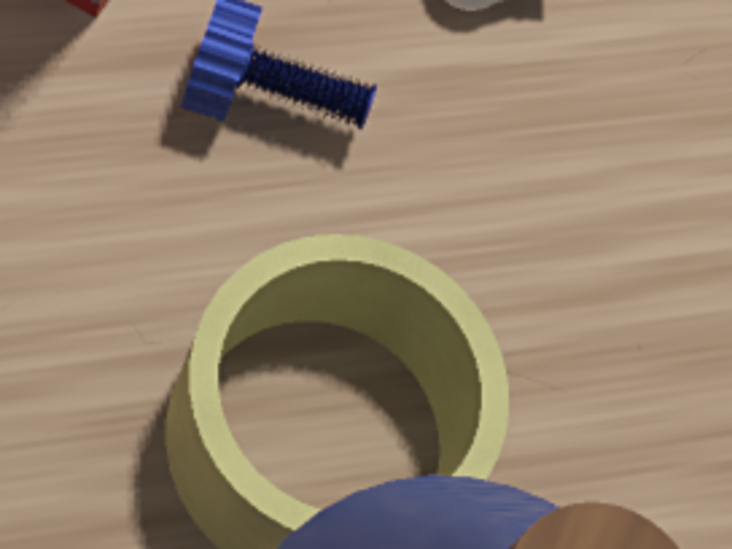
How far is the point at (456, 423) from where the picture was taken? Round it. 0.64 metres
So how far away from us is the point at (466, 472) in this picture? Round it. 0.60 metres
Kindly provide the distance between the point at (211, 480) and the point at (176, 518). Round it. 0.04 metres
